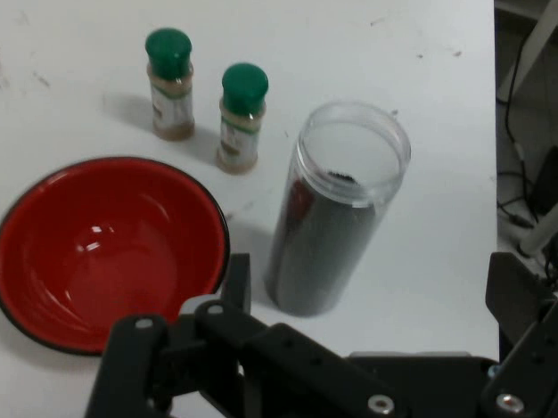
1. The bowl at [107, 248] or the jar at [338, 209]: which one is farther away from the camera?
the bowl
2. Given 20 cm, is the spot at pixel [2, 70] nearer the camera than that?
no
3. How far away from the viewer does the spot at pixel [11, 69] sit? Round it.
53 cm
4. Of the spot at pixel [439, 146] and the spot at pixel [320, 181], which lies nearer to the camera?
the spot at pixel [320, 181]
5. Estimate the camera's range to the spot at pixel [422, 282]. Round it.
45 cm
